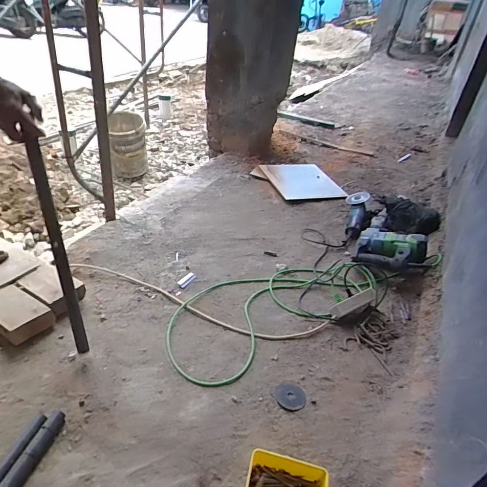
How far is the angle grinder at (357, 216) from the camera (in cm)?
165.6
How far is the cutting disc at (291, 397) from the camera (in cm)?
93.8
